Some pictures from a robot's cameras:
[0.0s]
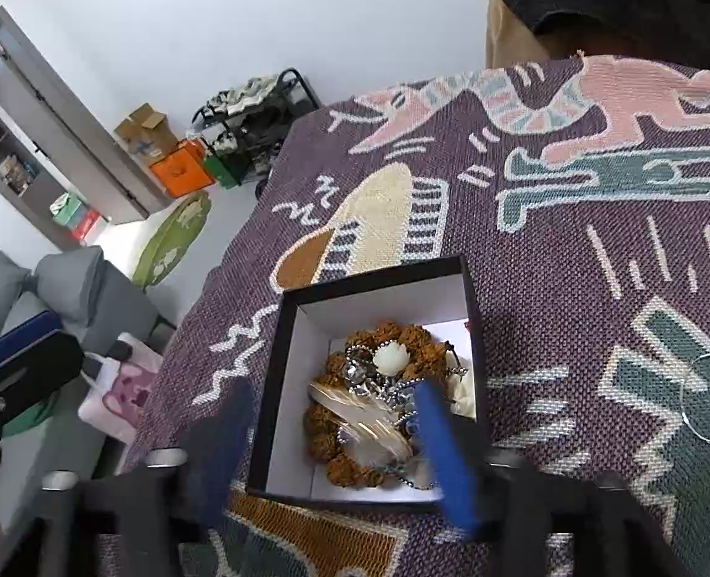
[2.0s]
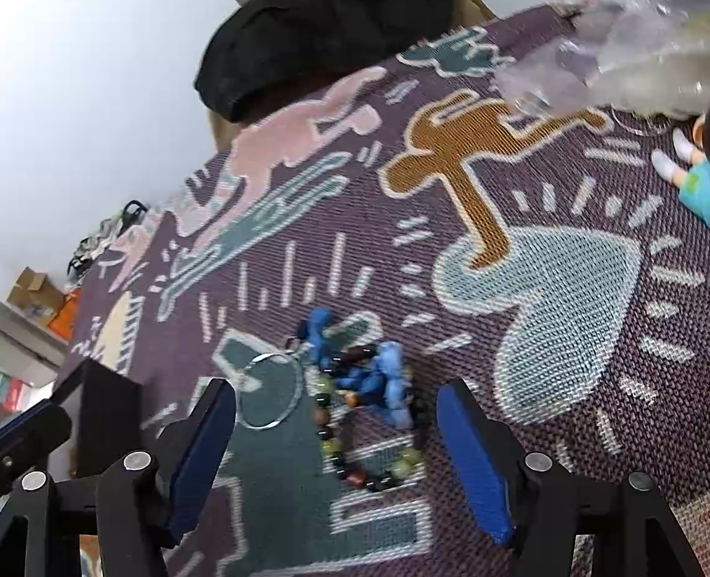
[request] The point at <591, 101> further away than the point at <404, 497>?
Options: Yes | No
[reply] Yes
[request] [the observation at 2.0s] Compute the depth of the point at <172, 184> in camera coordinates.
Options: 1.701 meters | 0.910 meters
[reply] 1.701 meters
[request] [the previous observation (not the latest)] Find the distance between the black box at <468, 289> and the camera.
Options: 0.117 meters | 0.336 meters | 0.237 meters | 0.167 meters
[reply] 0.167 meters
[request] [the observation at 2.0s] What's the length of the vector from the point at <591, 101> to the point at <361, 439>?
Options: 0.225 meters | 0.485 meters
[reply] 0.225 meters
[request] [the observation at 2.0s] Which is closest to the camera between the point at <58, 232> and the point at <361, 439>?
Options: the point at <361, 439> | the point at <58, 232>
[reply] the point at <361, 439>
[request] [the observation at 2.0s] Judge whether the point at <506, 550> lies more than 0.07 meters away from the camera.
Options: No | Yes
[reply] Yes
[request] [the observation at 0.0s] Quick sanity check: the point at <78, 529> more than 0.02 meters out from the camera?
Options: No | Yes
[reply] Yes
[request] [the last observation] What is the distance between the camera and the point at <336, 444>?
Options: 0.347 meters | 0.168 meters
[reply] 0.168 meters
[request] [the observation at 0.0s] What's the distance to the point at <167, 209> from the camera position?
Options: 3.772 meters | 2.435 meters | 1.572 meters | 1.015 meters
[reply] 2.435 meters
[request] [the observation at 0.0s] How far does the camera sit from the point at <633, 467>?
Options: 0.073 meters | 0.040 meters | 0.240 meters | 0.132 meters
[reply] 0.132 meters
